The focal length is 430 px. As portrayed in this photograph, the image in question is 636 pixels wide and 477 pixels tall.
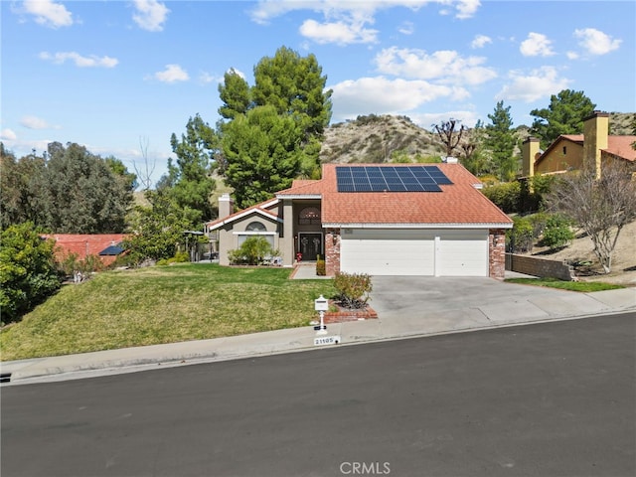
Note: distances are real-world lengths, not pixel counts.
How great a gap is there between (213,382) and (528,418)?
571 cm

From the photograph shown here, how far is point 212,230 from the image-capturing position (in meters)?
26.1

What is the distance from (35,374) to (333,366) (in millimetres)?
7205

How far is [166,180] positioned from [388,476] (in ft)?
227

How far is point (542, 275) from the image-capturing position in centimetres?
2061

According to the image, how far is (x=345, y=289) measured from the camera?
1373 centimetres

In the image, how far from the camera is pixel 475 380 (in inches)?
312

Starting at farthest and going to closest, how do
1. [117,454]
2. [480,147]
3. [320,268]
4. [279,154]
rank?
1. [480,147]
2. [279,154]
3. [320,268]
4. [117,454]

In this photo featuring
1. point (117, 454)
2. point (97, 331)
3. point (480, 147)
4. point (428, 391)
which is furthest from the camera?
point (480, 147)

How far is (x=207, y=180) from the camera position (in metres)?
47.9

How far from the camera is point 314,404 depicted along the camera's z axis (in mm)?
7121

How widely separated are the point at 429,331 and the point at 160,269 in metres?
15.1

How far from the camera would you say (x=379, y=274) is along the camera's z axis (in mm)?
21375

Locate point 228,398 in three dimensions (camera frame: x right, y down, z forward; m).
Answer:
(-1.60, 2.86, 7.61)

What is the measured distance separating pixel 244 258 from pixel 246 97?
1069 inches

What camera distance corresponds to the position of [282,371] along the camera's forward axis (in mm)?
9078

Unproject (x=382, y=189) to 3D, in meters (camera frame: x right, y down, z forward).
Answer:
(3.72, -2.85, 24.80)

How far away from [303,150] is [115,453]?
41811 mm

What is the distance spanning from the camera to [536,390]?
24.1ft

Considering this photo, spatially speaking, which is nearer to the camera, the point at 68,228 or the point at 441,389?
the point at 441,389

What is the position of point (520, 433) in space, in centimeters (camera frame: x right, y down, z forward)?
(276, 267, 584)

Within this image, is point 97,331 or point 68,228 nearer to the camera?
point 97,331
